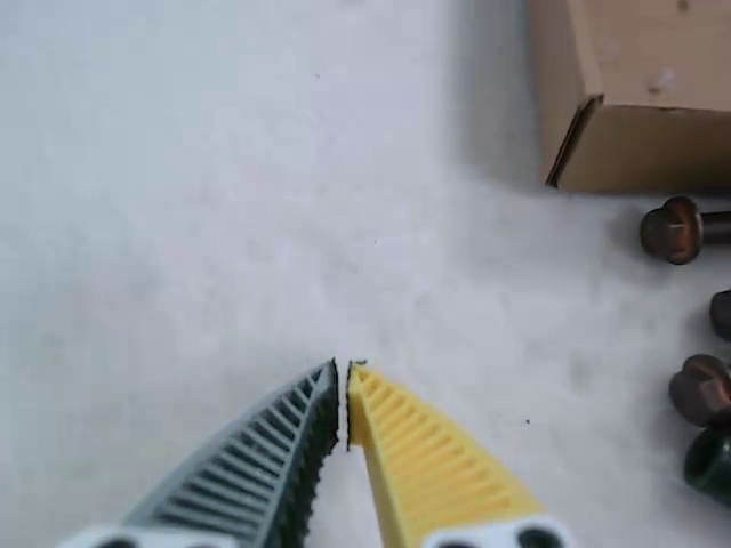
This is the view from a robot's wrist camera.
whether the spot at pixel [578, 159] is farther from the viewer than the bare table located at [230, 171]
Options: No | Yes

No

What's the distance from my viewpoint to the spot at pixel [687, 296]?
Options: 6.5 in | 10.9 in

6.5 in

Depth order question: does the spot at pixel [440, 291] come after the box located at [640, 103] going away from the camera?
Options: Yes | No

Yes

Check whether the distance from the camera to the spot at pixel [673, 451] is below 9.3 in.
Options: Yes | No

Yes

